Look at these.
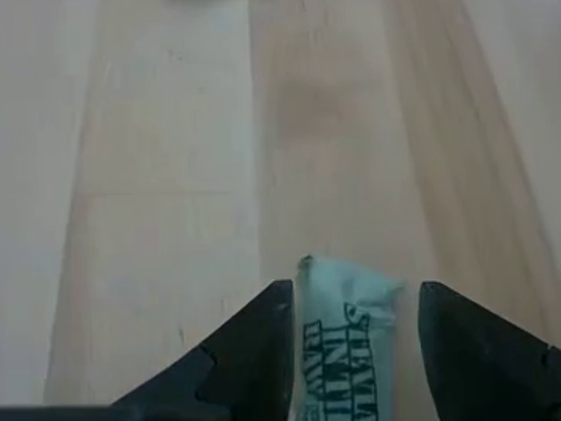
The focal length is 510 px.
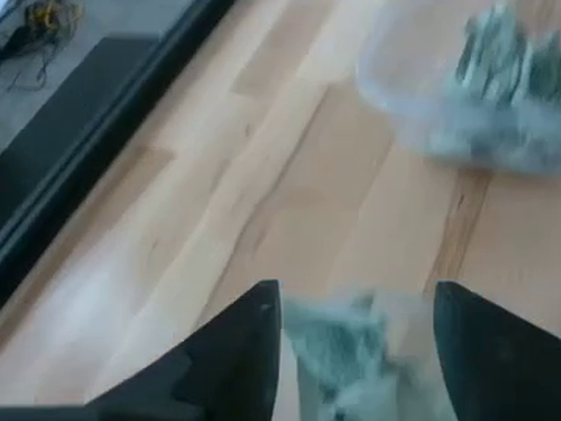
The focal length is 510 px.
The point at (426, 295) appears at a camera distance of 20.4 centimetres.
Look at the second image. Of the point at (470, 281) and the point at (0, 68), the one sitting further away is the point at (0, 68).
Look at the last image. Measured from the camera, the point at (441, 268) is 20.7 centimetres away.
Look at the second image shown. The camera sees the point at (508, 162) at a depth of 21.8 centimetres.
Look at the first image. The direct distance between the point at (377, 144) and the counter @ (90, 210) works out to 7.8 centimetres.
